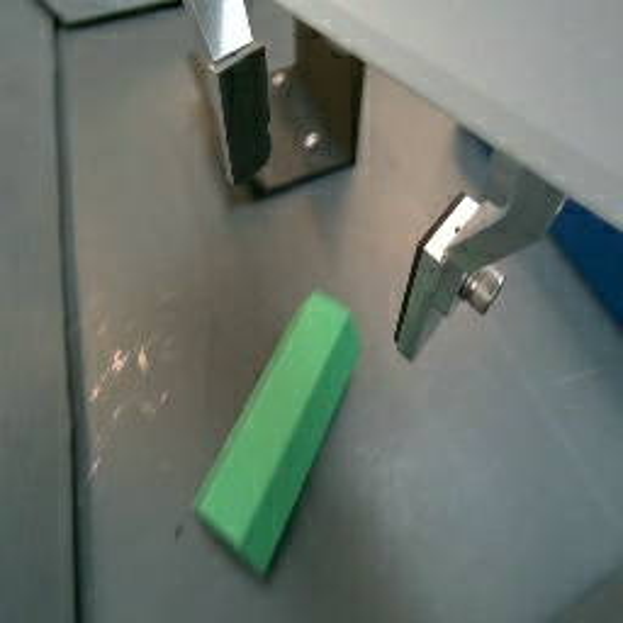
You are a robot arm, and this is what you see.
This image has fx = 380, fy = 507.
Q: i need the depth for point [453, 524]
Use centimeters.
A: Roughly 18.8 centimeters.
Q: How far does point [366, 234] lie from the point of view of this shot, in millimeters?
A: Roughly 277 millimeters.
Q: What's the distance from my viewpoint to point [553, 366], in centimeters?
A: Roughly 22.8 centimeters.
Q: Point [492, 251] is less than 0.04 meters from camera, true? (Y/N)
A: N.
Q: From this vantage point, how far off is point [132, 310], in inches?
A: Roughly 9.7 inches.
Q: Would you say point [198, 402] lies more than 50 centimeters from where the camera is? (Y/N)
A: N.
